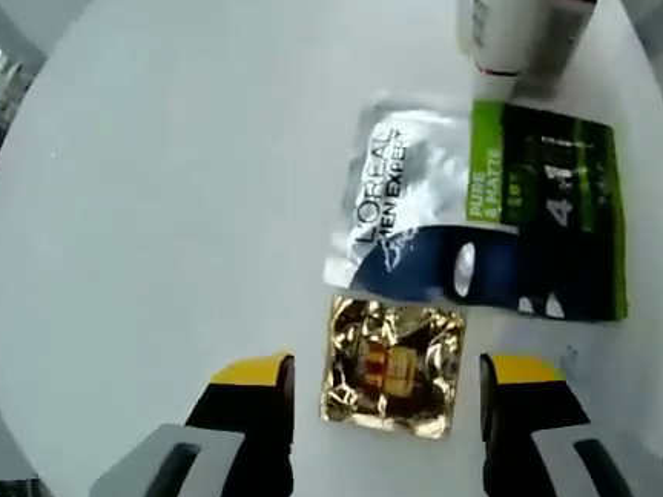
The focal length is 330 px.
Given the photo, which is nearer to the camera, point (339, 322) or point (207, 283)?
point (339, 322)

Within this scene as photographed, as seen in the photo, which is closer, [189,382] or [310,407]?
[310,407]

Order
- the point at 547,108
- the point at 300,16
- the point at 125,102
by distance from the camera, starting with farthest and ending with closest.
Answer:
1. the point at 125,102
2. the point at 300,16
3. the point at 547,108

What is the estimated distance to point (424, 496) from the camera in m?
0.126

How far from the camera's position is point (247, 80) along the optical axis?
0.216m

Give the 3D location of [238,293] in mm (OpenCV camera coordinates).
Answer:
(-52, 26, 177)

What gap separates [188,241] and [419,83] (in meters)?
0.177

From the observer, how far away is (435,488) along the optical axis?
0.126 metres

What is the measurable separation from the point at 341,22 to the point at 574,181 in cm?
20.3

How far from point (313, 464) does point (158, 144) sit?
246mm

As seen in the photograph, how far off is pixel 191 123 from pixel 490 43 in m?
0.211

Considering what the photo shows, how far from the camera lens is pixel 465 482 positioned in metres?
0.123

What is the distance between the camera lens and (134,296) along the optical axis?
20.0 cm

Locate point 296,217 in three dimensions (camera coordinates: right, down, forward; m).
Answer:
(-0.019, -0.017, 0.177)

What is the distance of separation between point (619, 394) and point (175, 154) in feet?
1.064

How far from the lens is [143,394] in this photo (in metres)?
0.181

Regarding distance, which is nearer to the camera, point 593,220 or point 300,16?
point 593,220

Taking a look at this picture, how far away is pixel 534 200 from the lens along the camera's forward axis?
0.141 m

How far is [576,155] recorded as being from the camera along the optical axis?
0.139 metres

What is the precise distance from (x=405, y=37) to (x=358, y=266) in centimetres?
16.3

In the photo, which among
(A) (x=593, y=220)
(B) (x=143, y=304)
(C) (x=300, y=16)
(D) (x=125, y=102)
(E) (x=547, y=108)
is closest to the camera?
(A) (x=593, y=220)

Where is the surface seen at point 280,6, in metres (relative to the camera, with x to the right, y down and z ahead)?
(-0.056, -0.217, 0.235)

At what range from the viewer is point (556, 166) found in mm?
141
